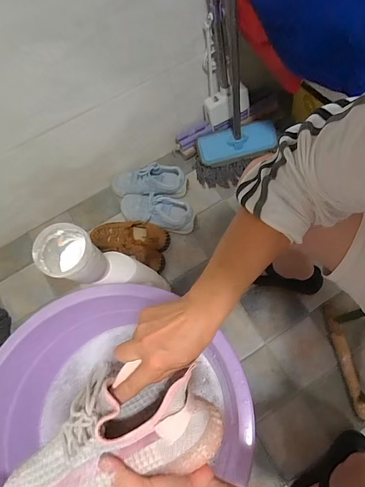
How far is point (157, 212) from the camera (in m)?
0.906
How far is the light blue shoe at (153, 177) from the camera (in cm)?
97.5
